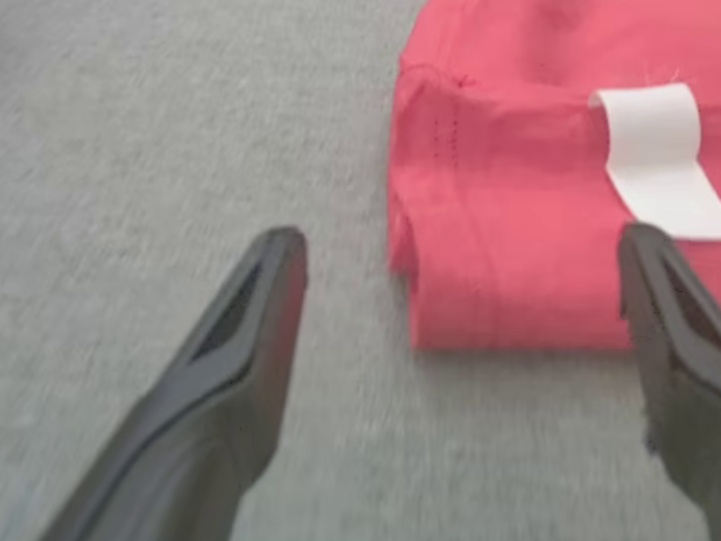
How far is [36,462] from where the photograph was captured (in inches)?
6.13

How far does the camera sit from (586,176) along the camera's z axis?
0.197 m

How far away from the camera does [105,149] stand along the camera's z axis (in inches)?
8.47

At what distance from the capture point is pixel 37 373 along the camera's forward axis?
0.551 feet

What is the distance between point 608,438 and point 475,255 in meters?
0.046

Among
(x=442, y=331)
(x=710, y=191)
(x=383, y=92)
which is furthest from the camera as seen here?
(x=383, y=92)

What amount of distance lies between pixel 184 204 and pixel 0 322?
0.049m

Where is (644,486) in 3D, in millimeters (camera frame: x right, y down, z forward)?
(55, 42, 153)

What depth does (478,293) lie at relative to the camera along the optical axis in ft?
0.535

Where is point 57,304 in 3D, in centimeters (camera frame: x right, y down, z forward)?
(-6.4, 0.7, 17.9)

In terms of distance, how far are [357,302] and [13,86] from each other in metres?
0.127

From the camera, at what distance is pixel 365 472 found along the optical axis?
0.155 meters

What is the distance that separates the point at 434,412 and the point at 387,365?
0.015 metres

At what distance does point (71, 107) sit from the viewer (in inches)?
9.00

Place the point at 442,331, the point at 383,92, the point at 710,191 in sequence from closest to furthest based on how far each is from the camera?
the point at 442,331
the point at 710,191
the point at 383,92

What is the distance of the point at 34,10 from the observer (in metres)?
0.270

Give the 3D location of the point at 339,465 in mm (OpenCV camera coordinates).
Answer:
(-3, 37, 156)

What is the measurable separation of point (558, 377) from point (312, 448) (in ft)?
0.176

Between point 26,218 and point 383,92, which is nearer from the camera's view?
point 26,218

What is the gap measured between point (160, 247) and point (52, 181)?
3.8 cm

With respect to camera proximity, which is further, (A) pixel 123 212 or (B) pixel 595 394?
(A) pixel 123 212

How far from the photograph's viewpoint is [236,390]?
0.269 ft

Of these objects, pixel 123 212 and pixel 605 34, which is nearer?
pixel 123 212
